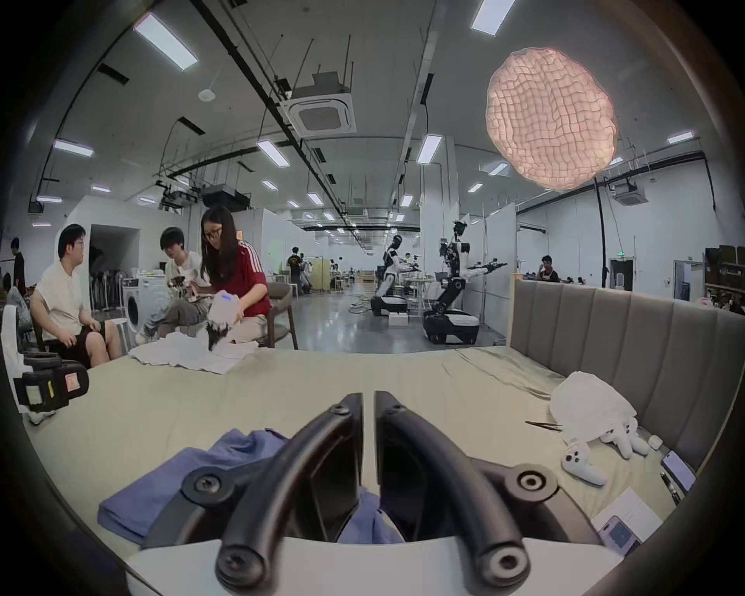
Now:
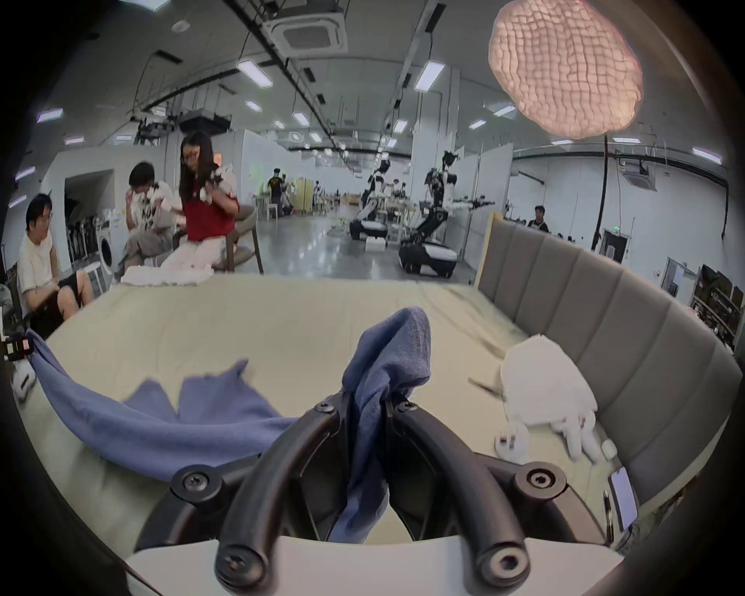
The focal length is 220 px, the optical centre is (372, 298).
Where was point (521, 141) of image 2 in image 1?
[517, 196]
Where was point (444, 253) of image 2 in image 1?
[467, 320]
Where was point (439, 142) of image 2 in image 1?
[445, 212]
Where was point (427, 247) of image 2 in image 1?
[450, 316]
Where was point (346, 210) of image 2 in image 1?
[361, 287]
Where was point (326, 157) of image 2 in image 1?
[338, 235]
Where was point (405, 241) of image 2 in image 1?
[427, 313]
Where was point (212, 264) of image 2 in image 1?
[254, 340]
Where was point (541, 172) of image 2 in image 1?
[541, 222]
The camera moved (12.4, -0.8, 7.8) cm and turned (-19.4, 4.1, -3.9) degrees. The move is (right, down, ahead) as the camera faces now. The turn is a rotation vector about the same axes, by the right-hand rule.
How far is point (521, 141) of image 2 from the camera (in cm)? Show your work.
In image 1: (517, 196)
Lens distortion: too large to triangulate
Estimated depth ~ 507.7 cm
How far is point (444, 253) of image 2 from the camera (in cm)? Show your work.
In image 1: (467, 320)
Lens distortion: small
Without the rotation = (467, 320) rotated by (19.4, -4.1, 3.9) degrees = (451, 251)
Disparity in x = 451 - 444 = 7 px, too small to triangulate
Estimated depth ~ 241.1 cm
